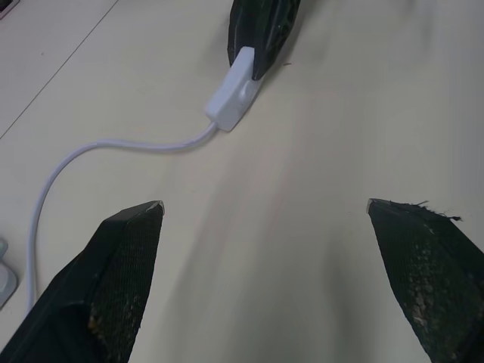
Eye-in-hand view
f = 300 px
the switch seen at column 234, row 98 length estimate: 4.8 cm
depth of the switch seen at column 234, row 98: 20.1 cm
